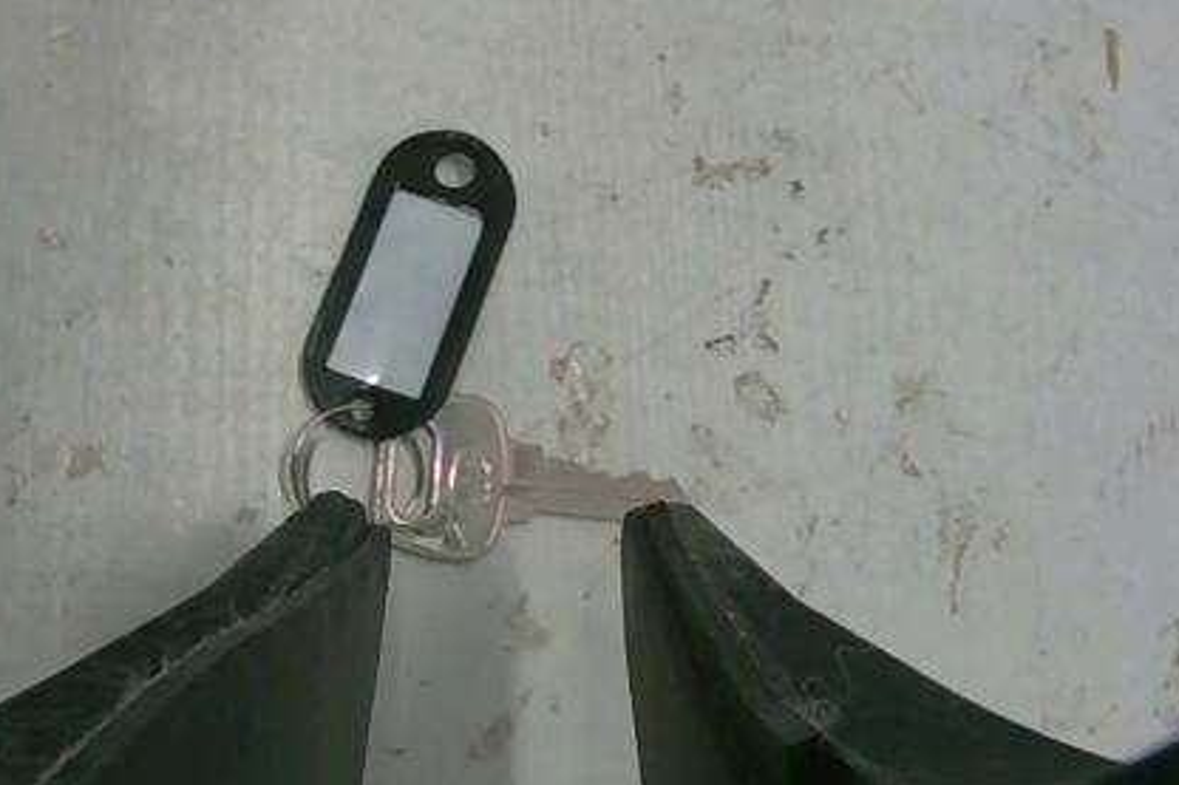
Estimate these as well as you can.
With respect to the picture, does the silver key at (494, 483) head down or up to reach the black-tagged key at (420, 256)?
up
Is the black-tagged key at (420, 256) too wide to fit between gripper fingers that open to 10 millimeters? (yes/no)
Yes.
